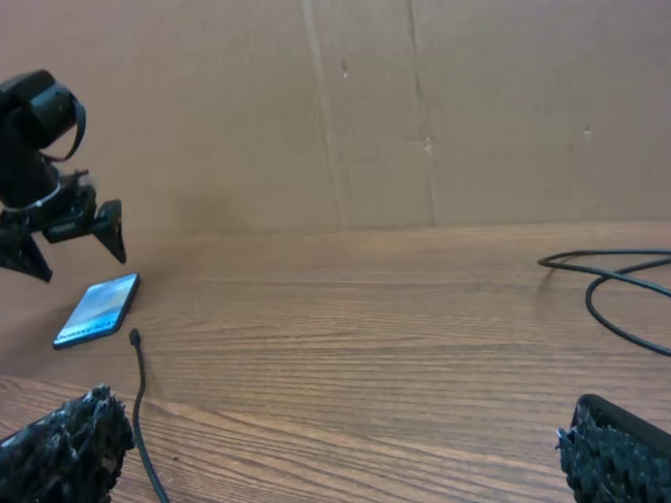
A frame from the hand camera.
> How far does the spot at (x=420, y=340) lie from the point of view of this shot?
About 417 millimetres.
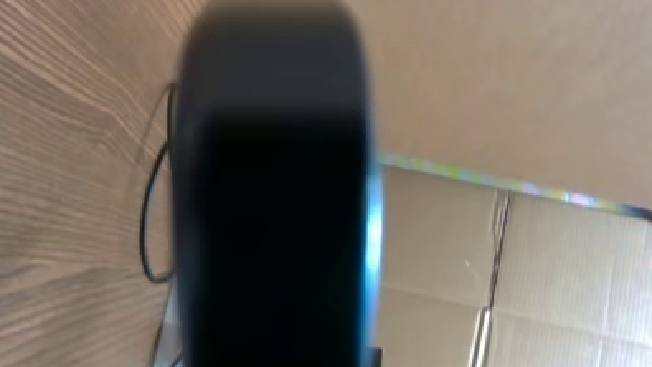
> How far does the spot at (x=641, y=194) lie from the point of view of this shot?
About 875 millimetres.
